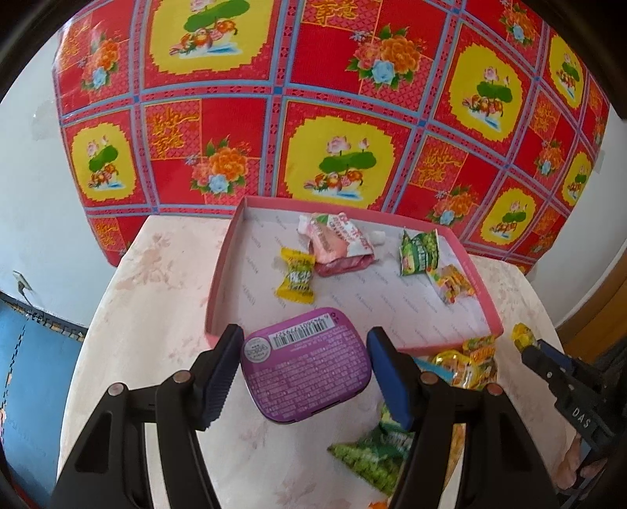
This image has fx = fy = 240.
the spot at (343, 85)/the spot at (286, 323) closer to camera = The spot at (286, 323)
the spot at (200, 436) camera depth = 121 mm
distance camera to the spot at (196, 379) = 72 mm
